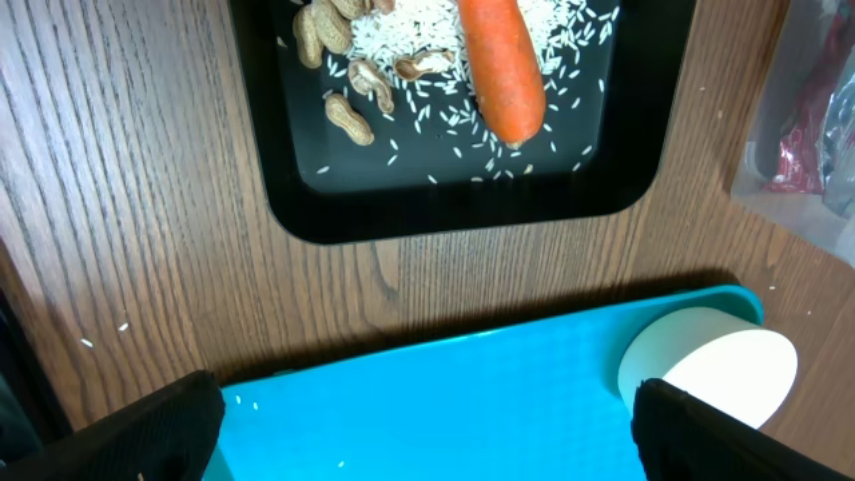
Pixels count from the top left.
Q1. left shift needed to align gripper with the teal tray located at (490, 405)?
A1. Nope.

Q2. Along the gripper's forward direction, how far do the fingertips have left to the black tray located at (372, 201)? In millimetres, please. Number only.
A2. 145

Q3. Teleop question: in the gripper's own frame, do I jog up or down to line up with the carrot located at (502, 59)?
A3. up

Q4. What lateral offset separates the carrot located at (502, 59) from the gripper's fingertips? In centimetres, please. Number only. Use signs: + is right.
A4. 3.2

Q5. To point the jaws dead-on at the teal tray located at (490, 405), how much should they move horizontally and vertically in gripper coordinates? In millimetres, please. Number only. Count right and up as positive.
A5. 46, -179

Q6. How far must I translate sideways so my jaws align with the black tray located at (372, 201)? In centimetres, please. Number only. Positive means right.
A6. -3.0

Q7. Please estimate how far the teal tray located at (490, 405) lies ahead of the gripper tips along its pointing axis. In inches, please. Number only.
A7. 6.5

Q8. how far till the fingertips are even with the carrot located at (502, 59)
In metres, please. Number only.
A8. 0.132

